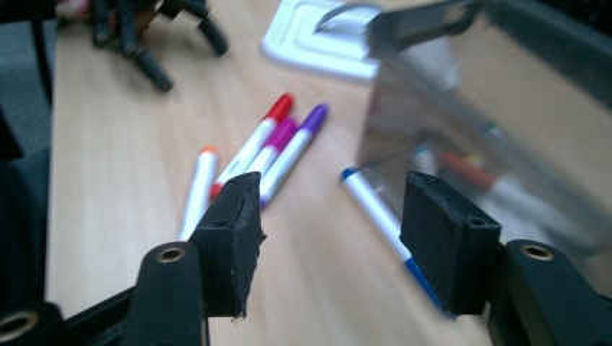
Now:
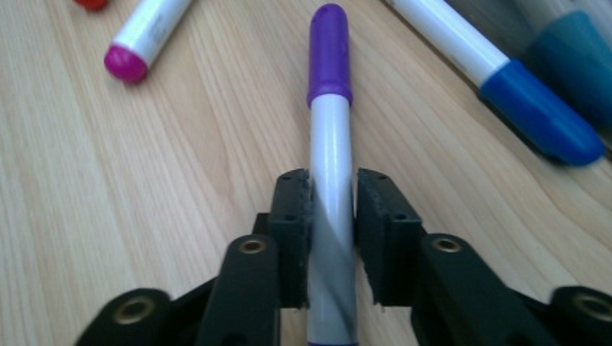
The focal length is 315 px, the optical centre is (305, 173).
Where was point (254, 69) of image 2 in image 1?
[281, 237]
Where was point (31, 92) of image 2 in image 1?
[156, 237]
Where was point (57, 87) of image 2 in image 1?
[170, 235]
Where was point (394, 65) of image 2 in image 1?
[359, 242]
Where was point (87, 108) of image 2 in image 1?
hidden
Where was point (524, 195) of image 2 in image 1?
[424, 330]
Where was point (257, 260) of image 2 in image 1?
on the gripper
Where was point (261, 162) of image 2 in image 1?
[281, 295]
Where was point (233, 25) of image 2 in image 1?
[271, 207]
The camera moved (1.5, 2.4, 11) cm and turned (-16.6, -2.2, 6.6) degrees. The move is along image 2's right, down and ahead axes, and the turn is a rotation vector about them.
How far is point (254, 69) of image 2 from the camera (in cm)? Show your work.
Match in image 1: (281, 237)
Lens distortion: small
With the camera's turn undone = (281, 237) rotated by (16.6, 2.2, -6.6) degrees = (296, 147)
Shift in y = 147 - 69 = 78 px
Pixels from centre = 147 - 173 = -26 px
Depth = (focal length · move down - pixels from centre · move ahead) / shift = (315 · 2.4 - (-26) · 11) / 78 = (756 - (-286)) / 78 = 1042 / 78 = 13.4 cm
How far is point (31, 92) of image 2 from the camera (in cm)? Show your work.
Match in image 1: (156, 237)
Lens distortion: small
With the camera's turn undone = (156, 237) rotated by (16.6, 2.2, -6.6) degrees = (177, 160)
Shift in x = 177 - 31 = 146 px
Pixels from centre = 177 - 305 = -128 px
Depth = (focal length · move right - pixels from centre · move ahead) / shift = (315 · 1.5 - (-128) · 11) / 146 = (472.5 - (-1408)) / 146 = 1880.5 / 146 = 12.9 cm
